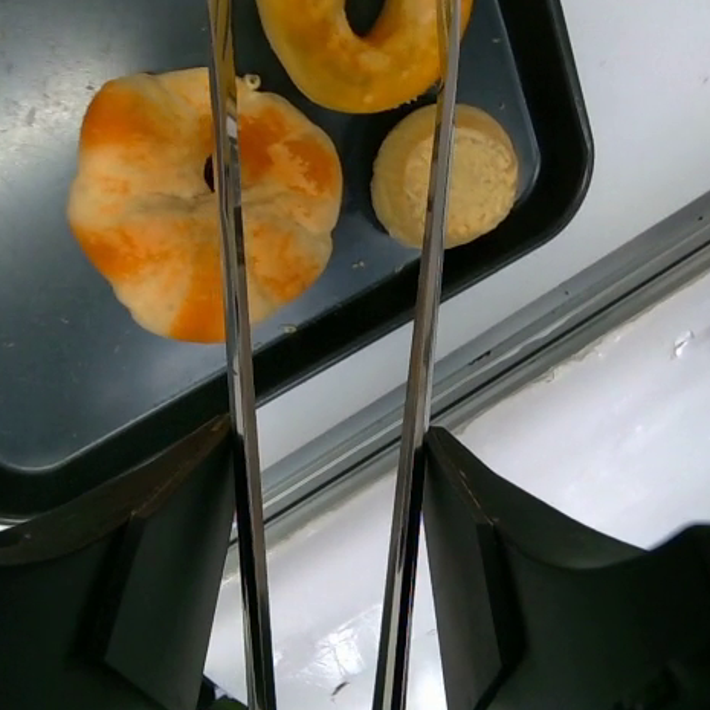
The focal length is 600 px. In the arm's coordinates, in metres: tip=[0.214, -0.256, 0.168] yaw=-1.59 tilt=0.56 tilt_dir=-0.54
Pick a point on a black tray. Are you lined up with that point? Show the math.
Black tray: pixel (17, 384)
Spot straight below the gripper: (259, 304)
Gap right in the picture ≈ -0.108 m
Gap up in the picture ≈ -0.042 m
Picture right, in the arm's axes = (cos(yaw), sin(yaw)) = (cos(-1.59), sin(-1.59)) = (-0.019, -1.000)
Picture up, in the arm's axes = (-sin(yaw), cos(yaw)) = (1.000, -0.019)
Move = gap right × picture right + gap up × picture up = -0.108 × (-0.019, -1.000) + (-0.042) × (1.000, -0.019) = (-0.040, 0.109) m
Goal = tip + move = (0.214, -0.256) + (-0.040, 0.109) = (0.174, -0.147) m
Distance to move = √((-0.040)² + 0.109²) = 0.116 m
Lined up (within 0.02 m)? 0.116 ≥ 0.02, so no
